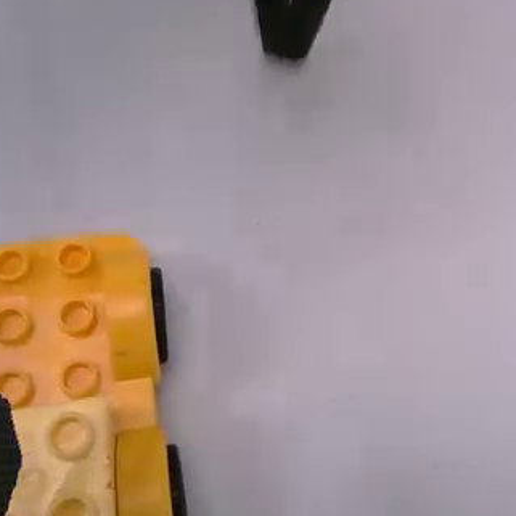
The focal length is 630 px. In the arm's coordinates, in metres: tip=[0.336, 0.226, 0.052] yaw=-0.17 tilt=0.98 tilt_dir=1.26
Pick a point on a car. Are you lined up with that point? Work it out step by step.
Car: at (60, 315)
Going straight down, the gripper lands at: (255, 479)
Offset right in the image ≈ -0.054 m
Offset up in the image ≈ 0.034 m
Image right, in the arm's axes = (cos(yaw), sin(yaw)) = (cos(-0.17), sin(-0.17)) = (0.986, -0.169)
Image up, in the arm's axes = (-sin(yaw), cos(yaw)) = (0.169, 0.986)
Move = offset right * image right + offset up * image up = -0.054 * (0.986, -0.169) + 0.034 * (0.169, 0.986) = (-0.047, 0.043) m
New position = tip + move = (0.336, 0.226) + (-0.047, 0.043) = (0.289, 0.269) m
Length of the move = sqrt((-0.047)^2 + 0.043^2) = 0.064 m
Lined up (within 0.02 m)? 0.064 >= 0.02, so no
